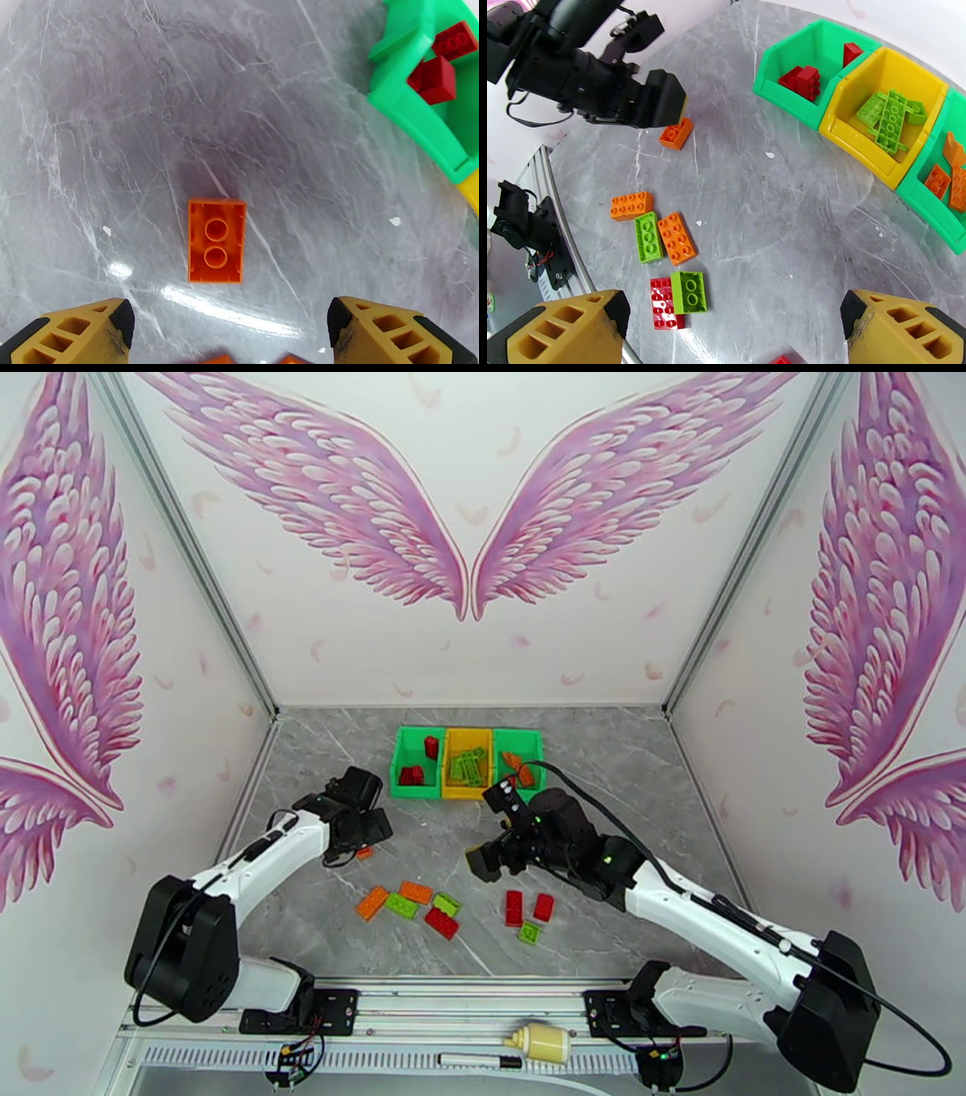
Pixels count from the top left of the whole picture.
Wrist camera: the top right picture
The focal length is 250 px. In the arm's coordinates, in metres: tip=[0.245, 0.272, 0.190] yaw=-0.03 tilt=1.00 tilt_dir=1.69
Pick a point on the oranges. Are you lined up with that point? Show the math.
Oranges: at (937, 179)
Spot straight below the gripper: (773, 308)
Error right in the image ≈ 0.225 m
Error up in the image ≈ 0.114 m
Image right, in the arm's axes = (cos(yaw), sin(yaw)) = (cos(-0.03), sin(-0.03)) = (1.000, -0.030)
Image up, in the arm's axes = (-sin(yaw), cos(yaw)) = (0.030, 1.000)
Move = error right * image right + error up * image up = 0.225 * (1.000, -0.030) + 0.114 * (0.030, 1.000) = (0.228, 0.107) m
Target = tip + move = (0.245, 0.272) + (0.228, 0.107) = (0.473, 0.379) m
Distance to move = sqrt(0.228^2 + 0.107^2) = 0.252 m
Lined up (within 0.02 m)? 0.252 >= 0.02, so no
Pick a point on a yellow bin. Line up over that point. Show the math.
Yellow bin: at (846, 129)
Spot straight below the gripper: (773, 308)
Error right in the image ≈ 0.105 m
Error up in the image ≈ 0.183 m
Image right, in the arm's axes = (cos(yaw), sin(yaw)) = (cos(-0.03), sin(-0.03)) = (1.000, -0.030)
Image up, in the arm's axes = (-sin(yaw), cos(yaw)) = (0.030, 1.000)
Move = error right * image right + error up * image up = 0.105 * (1.000, -0.030) + 0.183 * (0.030, 1.000) = (0.110, 0.180) m
Target = tip + move = (0.245, 0.272) + (0.110, 0.180) = (0.355, 0.452) m
Distance to move = sqrt(0.110^2 + 0.180^2) = 0.211 m
Lined up before the move (within 0.02 m)? 0.211 >= 0.02, so no
